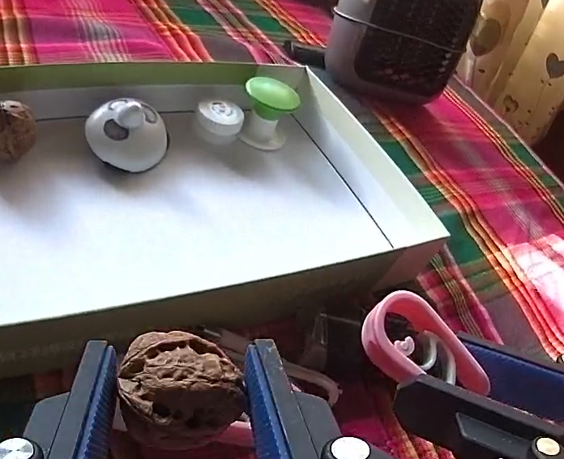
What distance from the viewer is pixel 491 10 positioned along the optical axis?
0.515 m

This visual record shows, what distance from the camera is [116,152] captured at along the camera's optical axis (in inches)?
8.91

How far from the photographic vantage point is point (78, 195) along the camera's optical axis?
213mm

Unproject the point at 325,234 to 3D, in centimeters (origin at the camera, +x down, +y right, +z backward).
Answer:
(0.3, 2.2, -25.7)

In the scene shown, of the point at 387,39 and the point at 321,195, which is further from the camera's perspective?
the point at 387,39

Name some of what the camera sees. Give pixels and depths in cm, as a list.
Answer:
- walnut (181,391): 10.0 cm

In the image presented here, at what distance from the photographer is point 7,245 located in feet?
0.591

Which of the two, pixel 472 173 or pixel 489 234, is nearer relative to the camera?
pixel 489 234

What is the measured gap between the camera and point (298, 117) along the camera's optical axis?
32.0 cm

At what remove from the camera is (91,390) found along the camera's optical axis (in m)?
0.092

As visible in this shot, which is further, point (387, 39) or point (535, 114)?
point (535, 114)

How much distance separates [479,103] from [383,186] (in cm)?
30.9

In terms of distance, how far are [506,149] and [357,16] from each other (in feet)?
0.685

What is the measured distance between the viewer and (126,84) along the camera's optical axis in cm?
25.0

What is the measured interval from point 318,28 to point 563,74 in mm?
649

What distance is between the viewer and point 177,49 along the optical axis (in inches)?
13.43

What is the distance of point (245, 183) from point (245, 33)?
0.204 metres

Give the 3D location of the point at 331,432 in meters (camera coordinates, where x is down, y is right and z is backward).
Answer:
(0.038, 0.010, -0.088)
